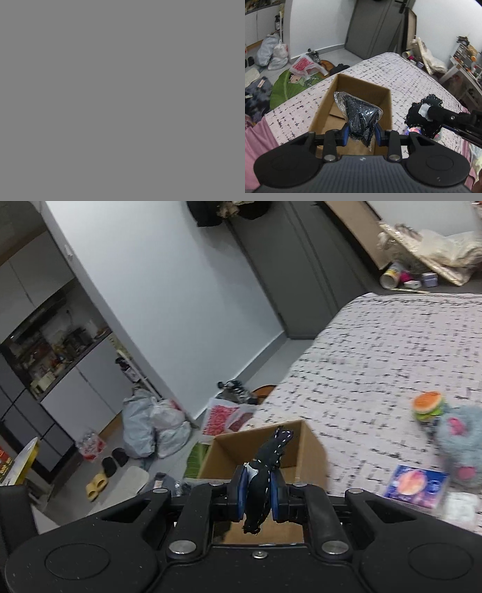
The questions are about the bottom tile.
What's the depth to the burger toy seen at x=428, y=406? ~275 mm
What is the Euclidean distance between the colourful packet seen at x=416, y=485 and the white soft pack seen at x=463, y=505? ~68 mm
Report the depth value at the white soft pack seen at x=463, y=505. ~161 mm
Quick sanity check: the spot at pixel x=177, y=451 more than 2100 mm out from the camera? no
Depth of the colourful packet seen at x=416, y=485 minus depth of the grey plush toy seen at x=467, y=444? ~45 mm
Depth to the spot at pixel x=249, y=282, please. ~1560 mm
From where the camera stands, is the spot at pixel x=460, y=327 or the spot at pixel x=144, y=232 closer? the spot at pixel x=460, y=327
